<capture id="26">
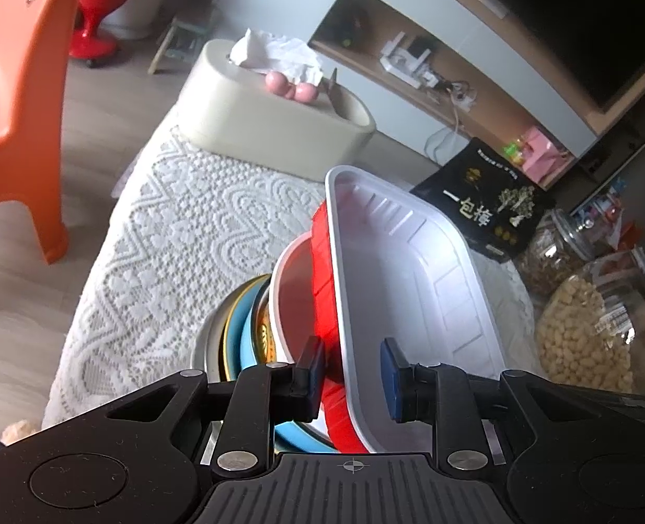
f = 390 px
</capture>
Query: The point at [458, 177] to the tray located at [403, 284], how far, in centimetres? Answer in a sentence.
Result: The real-world distance between the point at [458, 177] and the tray located at [403, 284] is approximately 39.5 cm.
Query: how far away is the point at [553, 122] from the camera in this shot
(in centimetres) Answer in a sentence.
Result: Measured from the camera, the point at [553, 122] is 179.0 cm away.
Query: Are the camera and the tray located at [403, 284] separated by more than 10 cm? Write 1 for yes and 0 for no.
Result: 1
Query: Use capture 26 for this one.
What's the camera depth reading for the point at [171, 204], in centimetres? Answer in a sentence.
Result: The distance from the camera to the point at [171, 204] is 36.8 cm.
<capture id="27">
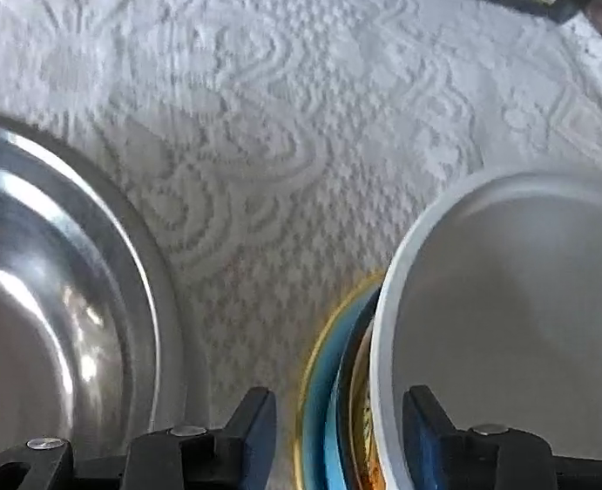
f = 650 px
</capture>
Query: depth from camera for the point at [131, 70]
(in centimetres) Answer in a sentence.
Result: The point at [131, 70] lies at roughly 32.1 cm from the camera.
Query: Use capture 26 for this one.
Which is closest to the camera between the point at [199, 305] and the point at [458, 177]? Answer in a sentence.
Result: Of the point at [458, 177] and the point at [199, 305], the one nearer the lens is the point at [199, 305].
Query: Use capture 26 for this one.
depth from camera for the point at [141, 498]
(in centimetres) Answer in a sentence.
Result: The point at [141, 498] appears at a camera distance of 4.9 cm.
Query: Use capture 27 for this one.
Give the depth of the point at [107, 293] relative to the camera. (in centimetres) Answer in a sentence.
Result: From the look of it, the point at [107, 293] is 20.5 cm from the camera.
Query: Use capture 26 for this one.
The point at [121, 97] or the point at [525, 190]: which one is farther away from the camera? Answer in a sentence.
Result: Of the point at [121, 97] and the point at [525, 190], the one with the larger depth is the point at [121, 97].
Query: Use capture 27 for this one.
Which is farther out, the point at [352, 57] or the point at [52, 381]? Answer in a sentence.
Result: Between the point at [352, 57] and the point at [52, 381], the one lying at greater depth is the point at [352, 57].
